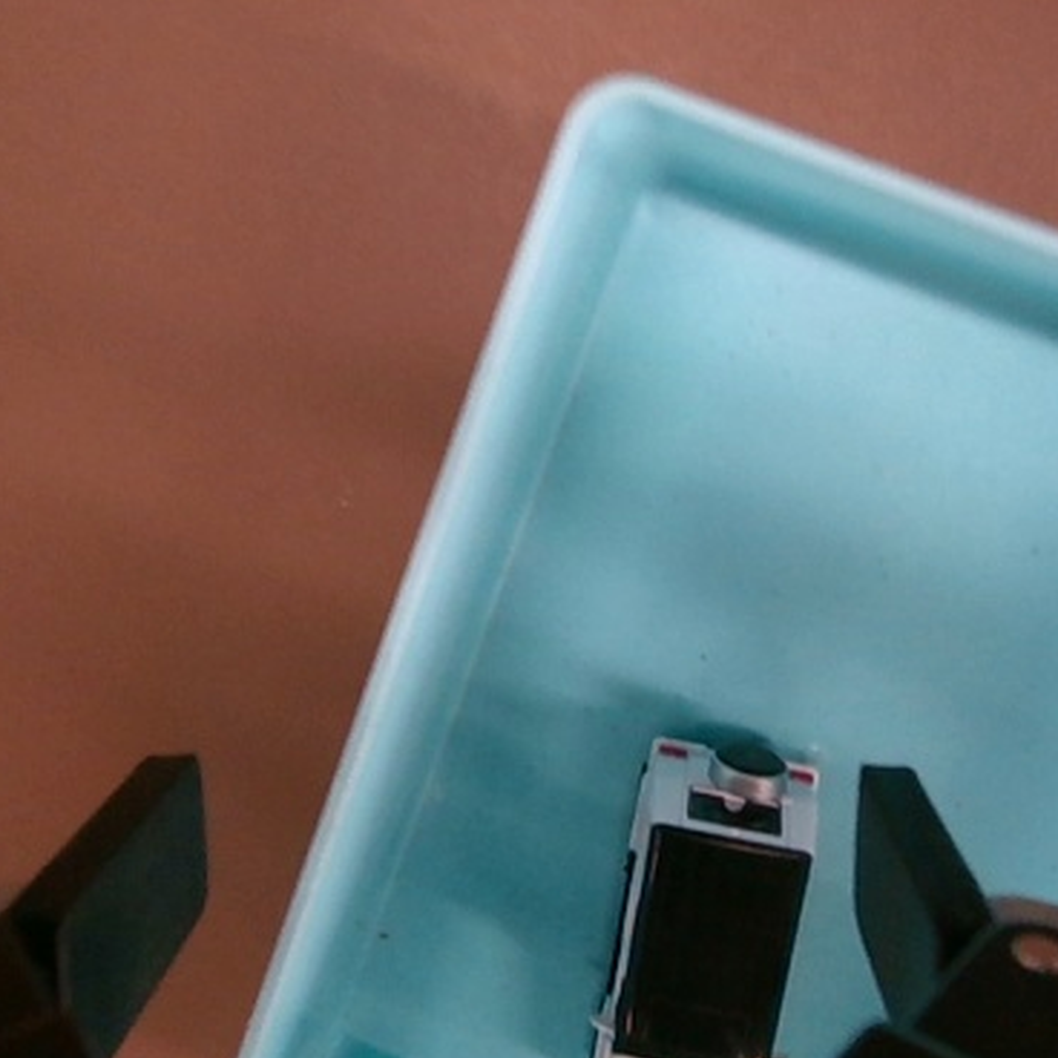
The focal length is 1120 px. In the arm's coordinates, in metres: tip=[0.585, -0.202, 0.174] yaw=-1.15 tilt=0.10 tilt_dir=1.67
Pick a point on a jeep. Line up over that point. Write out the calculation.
Jeep: pixel (717, 915)
Where the gripper would land: (626, 533)
Gap right in the picture: about 0.026 m
Gap up in the picture: about -0.091 m
Picture right, in the arm's axes = (cos(yaw), sin(yaw)) = (cos(-1.15), sin(-1.15)) = (0.408, -0.913)
Picture up, in the arm's axes = (-sin(yaw), cos(yaw)) = (0.913, 0.408)
Move = gap right * picture right + gap up * picture up = 0.026 * (0.408, -0.913) + (-0.091) * (0.913, 0.408) = (-0.072, -0.061) m
Goal = tip + move = (0.585, -0.202) + (-0.072, -0.061) = (0.513, -0.263) m
Length of the move = sqrt((-0.072)^2 + (-0.061)^2) = 0.094 m
Lined up already (within 0.02 m)? 0.094 >= 0.02, so no
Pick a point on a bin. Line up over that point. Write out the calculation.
Bin: pixel (521, 355)
Where the gripper would land: (626, 533)
Gap right in the picture: about -0.017 m
Gap up in the picture: about 0.059 m
Picture right, in the arm's axes = (cos(yaw), sin(yaw)) = (cos(-1.15), sin(-1.15)) = (0.408, -0.913)
Picture up, in the arm's axes = (-sin(yaw), cos(yaw)) = (0.913, 0.408)
Move = gap right * picture right + gap up * picture up = -0.017 * (0.408, -0.913) + 0.059 * (0.913, 0.408) = (0.047, 0.040) m
Goal = tip + move = (0.585, -0.202) + (0.047, 0.040) = (0.632, -0.162) m
Length of the move = sqrt(0.047^2 + 0.040^2) = 0.062 m
Lined up already (within 0.02 m)? 0.062 >= 0.02, so no
